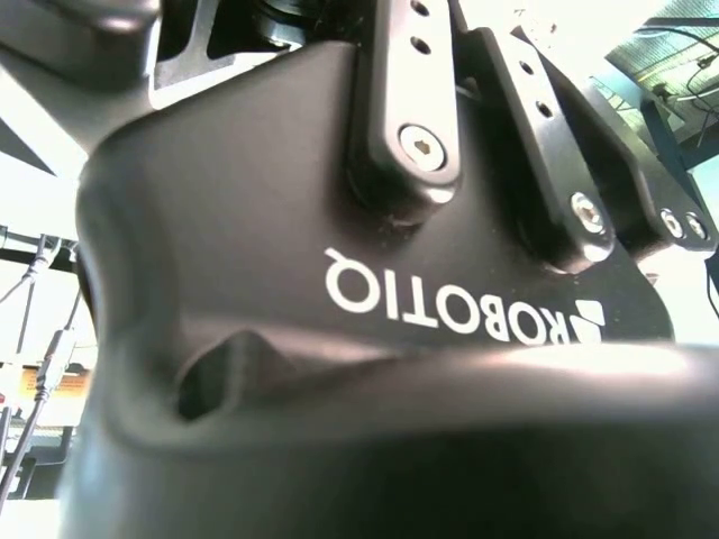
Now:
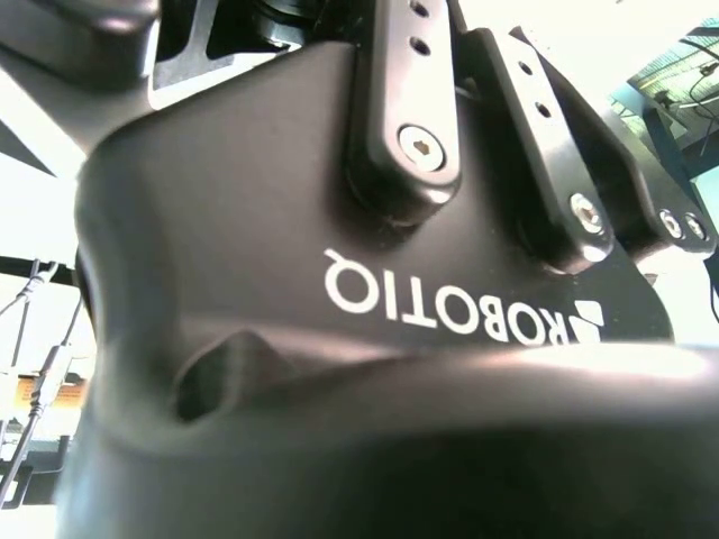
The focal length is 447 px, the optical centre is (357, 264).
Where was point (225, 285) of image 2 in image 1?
moved
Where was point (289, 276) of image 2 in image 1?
moved
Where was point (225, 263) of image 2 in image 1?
moved
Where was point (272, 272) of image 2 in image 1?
moved
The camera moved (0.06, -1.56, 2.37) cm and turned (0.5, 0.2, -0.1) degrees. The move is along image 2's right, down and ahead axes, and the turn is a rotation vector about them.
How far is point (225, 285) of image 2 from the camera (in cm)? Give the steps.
Match in image 1: it moved, so can't triangulate
Depth ≈ 5.8 cm
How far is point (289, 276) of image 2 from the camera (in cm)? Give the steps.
Match in image 1: it moved, so can't triangulate
Depth ≈ 6.3 cm
